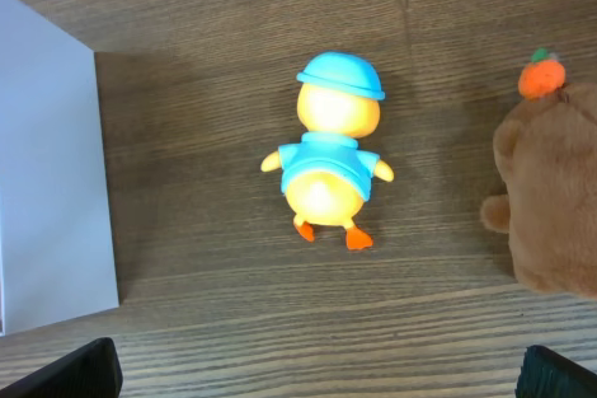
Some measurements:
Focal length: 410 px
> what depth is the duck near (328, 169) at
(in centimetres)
22.8cm
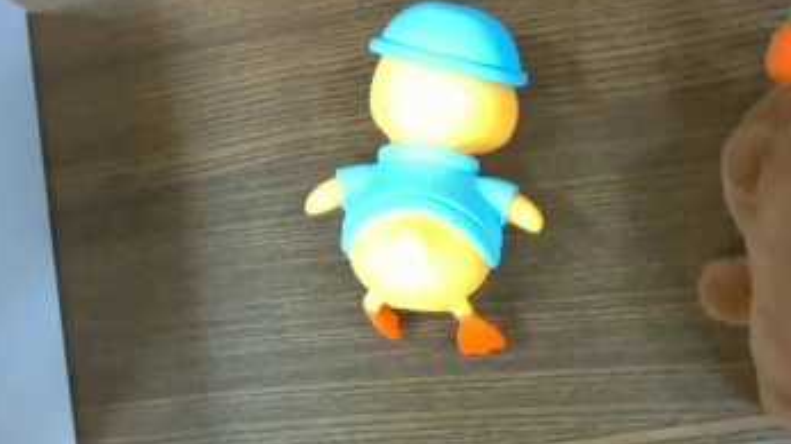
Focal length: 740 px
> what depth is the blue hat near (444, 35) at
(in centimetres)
23.7cm
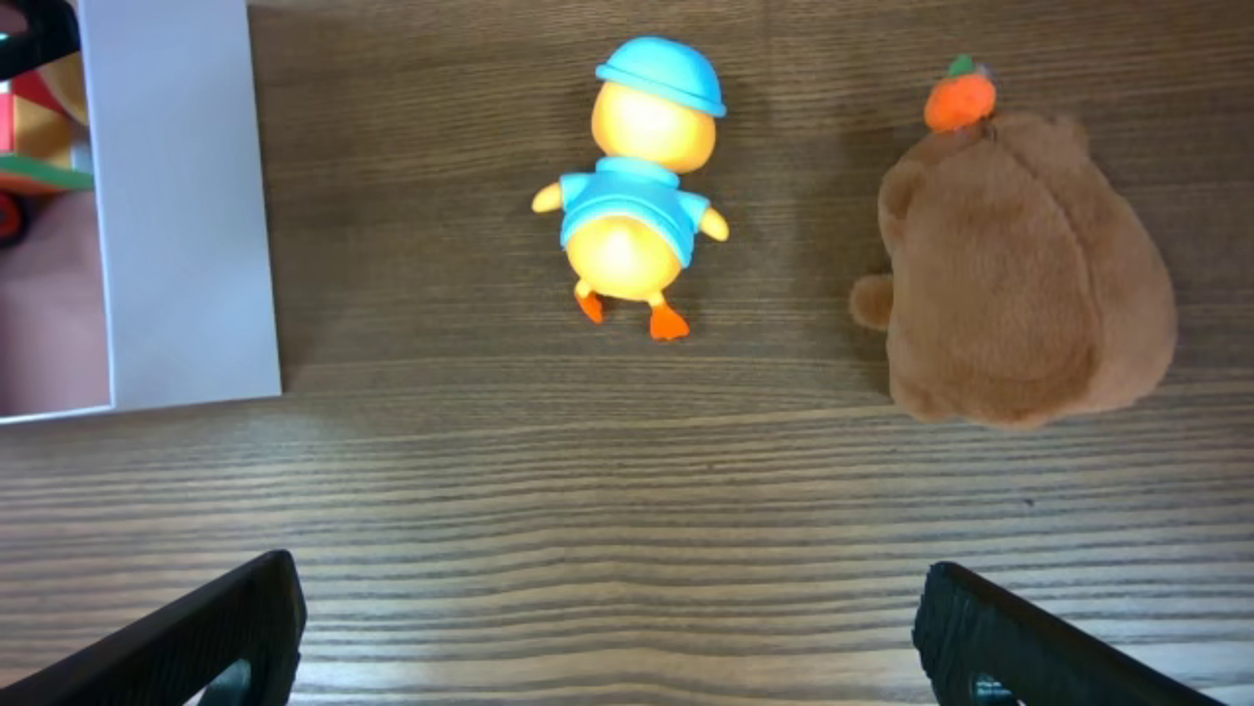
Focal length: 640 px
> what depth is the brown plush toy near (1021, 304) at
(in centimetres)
19.3cm
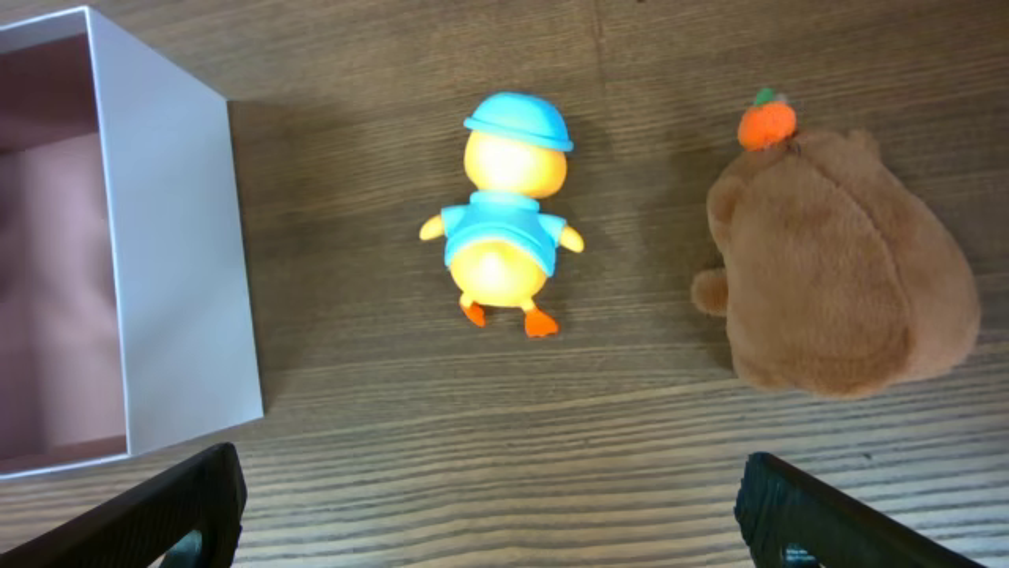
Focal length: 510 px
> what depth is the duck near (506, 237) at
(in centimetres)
22.8cm
